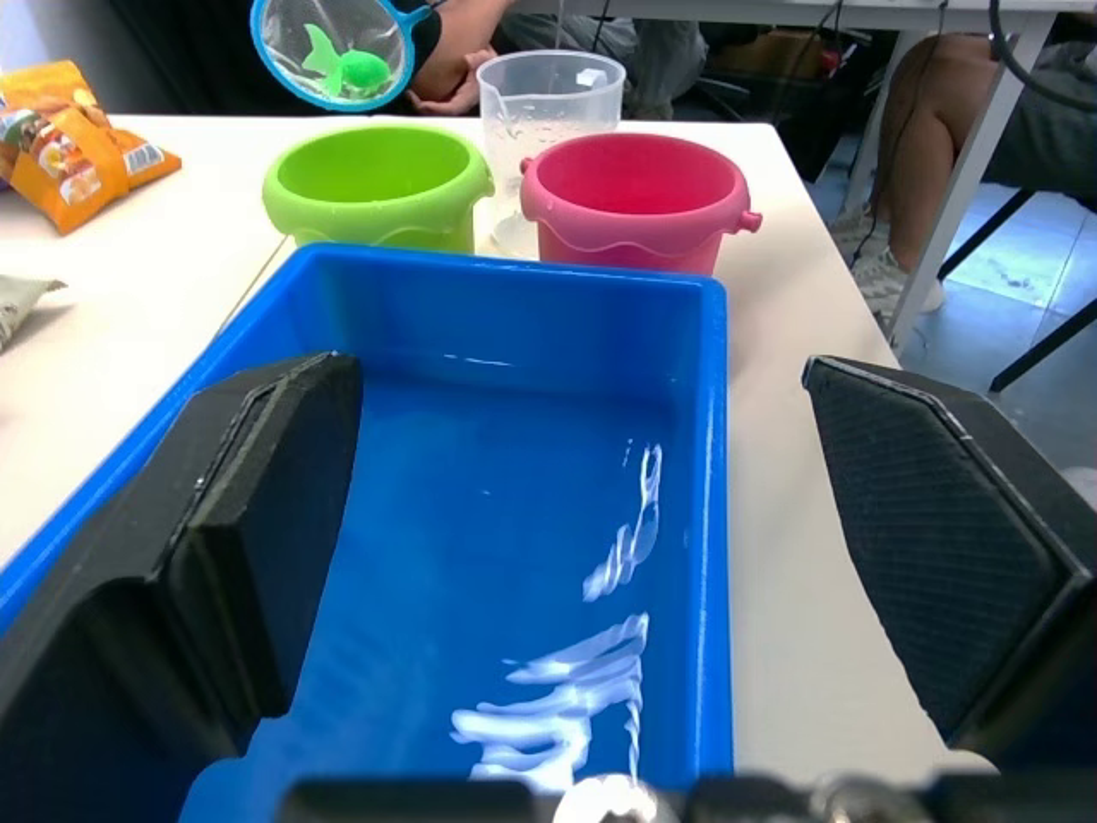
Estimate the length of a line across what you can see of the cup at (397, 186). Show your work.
Real span ~ 11.4 cm
Edges: (267, 180), (491, 192)
Span in pixels = sqrt((491 - 267)**2 + (192 - 180)**2) = 224 px
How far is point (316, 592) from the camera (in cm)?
7.6
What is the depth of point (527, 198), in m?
0.34
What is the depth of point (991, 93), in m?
1.12
